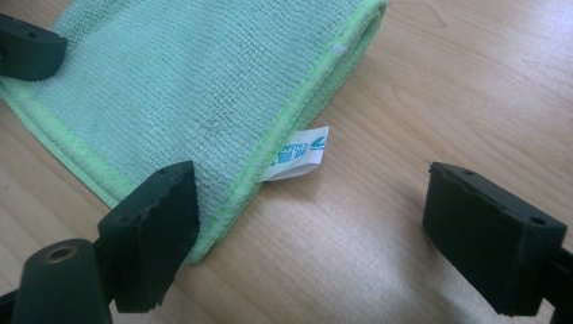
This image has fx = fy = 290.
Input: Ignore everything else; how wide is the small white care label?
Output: 1.1 cm
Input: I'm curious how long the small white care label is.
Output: 2.3 cm
